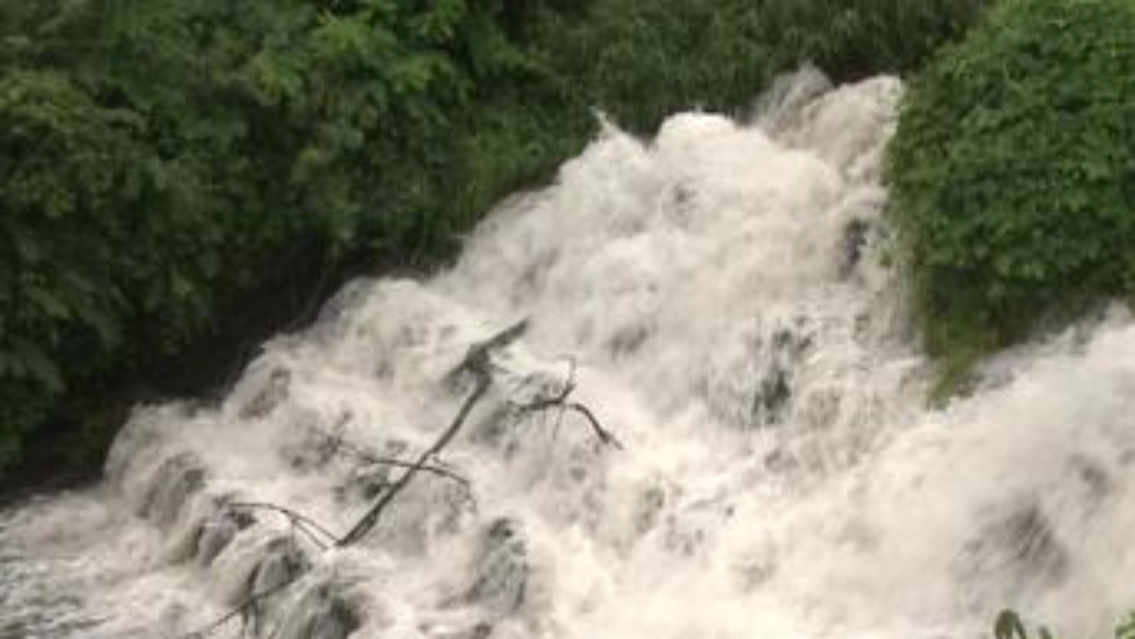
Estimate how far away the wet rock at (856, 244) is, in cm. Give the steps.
Endpoints: (860, 218), (844, 276)
True span ≈ 33.5 cm
Apparent span = √((860 - 844)² + (276 - 218)²) = 60 px
Focal length ≈ 1790 px
Depth = focal length · true span / apparent span = 1790 · 33.5 / 60 = 999.4 cm
